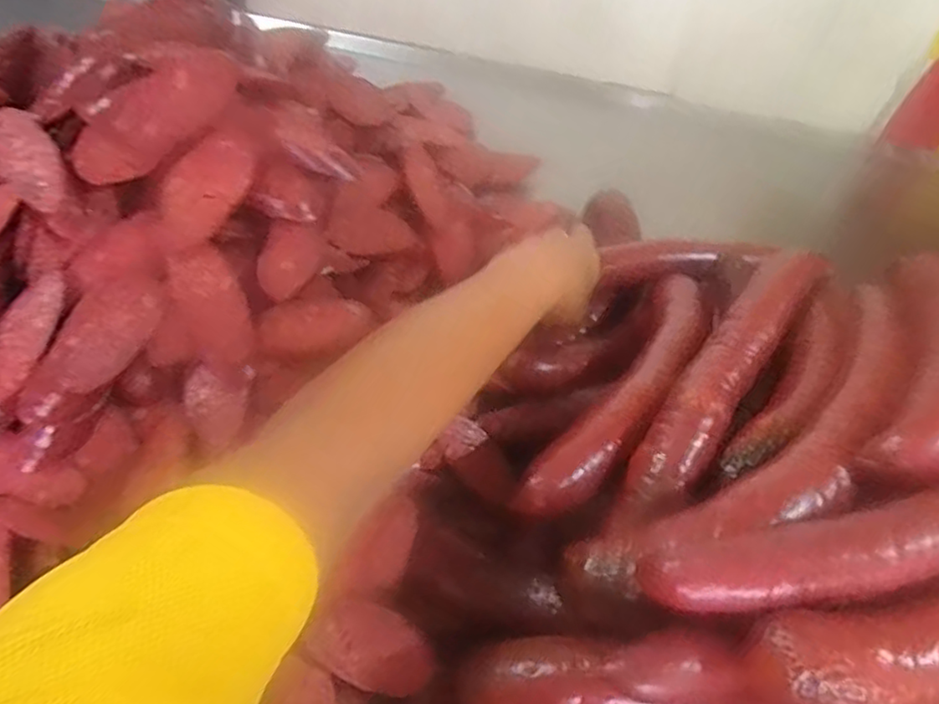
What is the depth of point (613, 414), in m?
0.414
